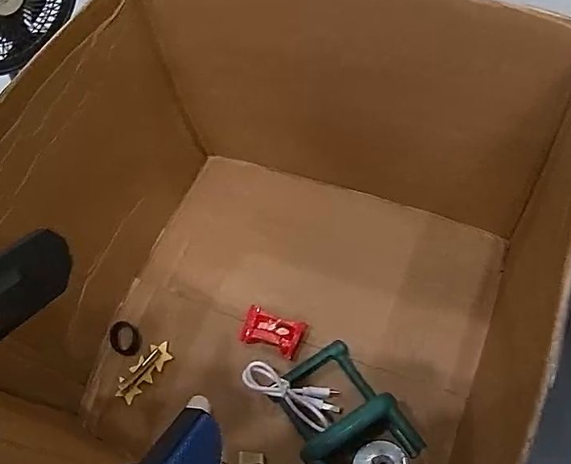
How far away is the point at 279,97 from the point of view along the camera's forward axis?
34.3 cm

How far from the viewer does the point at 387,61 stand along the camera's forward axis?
0.270 m

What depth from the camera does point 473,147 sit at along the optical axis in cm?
29.3

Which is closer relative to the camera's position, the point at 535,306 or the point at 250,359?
the point at 535,306

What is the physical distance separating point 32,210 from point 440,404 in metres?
0.303

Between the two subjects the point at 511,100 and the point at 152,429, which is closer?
the point at 511,100

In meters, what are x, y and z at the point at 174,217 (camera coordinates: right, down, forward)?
(-0.098, -0.014, 0.431)

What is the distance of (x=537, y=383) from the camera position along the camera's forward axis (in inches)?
4.86

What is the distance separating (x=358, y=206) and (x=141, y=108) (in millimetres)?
190

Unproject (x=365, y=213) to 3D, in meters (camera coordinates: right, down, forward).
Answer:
(0.063, -0.015, 0.395)

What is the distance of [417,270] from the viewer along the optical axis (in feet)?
1.193

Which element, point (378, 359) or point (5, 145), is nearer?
point (5, 145)

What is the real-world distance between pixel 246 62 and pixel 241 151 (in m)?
0.114

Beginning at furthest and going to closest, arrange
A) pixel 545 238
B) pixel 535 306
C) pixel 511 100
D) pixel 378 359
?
pixel 378 359, pixel 511 100, pixel 545 238, pixel 535 306

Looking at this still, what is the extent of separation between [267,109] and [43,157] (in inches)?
6.44

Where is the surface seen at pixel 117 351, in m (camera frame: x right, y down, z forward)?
(-0.139, 0.090, 0.377)

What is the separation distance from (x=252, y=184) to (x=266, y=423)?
7.83 inches

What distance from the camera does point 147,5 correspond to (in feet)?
1.020

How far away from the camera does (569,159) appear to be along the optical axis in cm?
18.5

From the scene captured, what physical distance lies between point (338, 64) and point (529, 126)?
0.119 metres

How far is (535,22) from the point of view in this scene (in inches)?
7.76

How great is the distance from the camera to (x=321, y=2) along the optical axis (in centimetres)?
25.4

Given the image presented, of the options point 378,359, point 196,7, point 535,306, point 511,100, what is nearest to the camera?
point 535,306
